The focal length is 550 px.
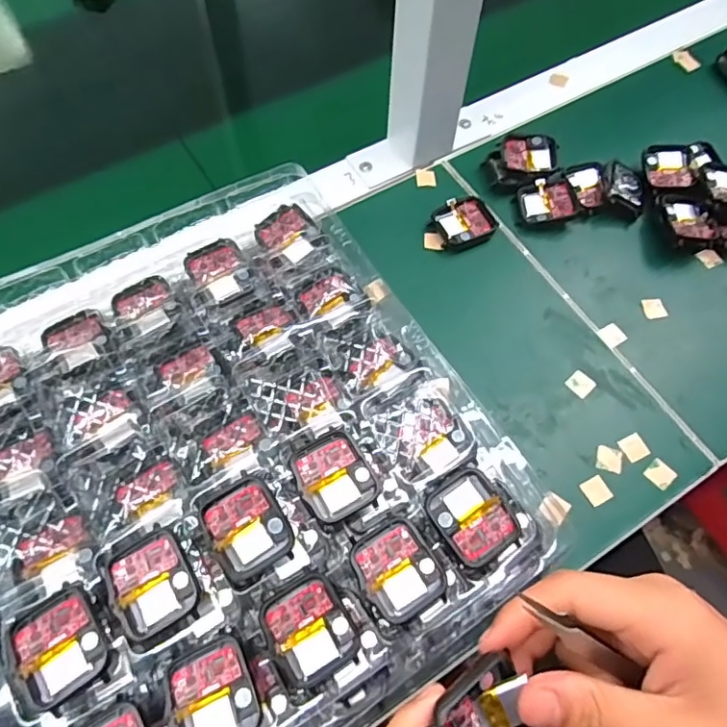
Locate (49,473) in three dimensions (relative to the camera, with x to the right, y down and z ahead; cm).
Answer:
(-16.5, 5.8, 29.0)

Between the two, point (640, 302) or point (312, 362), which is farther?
point (640, 302)

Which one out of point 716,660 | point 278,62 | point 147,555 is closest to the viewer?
point 716,660

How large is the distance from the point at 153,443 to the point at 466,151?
1.098ft

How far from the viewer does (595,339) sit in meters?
0.385

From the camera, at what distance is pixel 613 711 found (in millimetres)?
210

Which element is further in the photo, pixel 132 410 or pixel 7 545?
pixel 132 410

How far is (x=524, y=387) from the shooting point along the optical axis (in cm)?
36.7

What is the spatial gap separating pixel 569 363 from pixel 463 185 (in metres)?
0.167

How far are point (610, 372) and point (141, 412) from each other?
11.69 inches

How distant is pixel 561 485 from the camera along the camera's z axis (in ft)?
1.116

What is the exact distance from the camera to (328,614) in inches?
10.46

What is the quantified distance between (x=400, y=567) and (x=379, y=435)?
0.229 feet

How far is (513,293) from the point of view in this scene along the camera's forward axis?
0.402 metres

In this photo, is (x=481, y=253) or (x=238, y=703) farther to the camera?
(x=481, y=253)

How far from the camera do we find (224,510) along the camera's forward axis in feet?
0.901

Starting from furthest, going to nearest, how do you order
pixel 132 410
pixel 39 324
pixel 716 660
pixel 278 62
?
pixel 278 62 > pixel 39 324 > pixel 132 410 > pixel 716 660

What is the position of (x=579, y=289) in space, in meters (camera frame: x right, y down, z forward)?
(0.157, -0.054, 0.403)

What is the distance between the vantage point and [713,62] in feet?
1.642

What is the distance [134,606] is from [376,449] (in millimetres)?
140

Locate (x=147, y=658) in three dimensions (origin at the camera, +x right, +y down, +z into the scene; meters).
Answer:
(-0.102, 0.140, 0.262)

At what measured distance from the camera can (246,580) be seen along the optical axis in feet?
0.895

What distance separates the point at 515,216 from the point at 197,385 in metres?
0.270
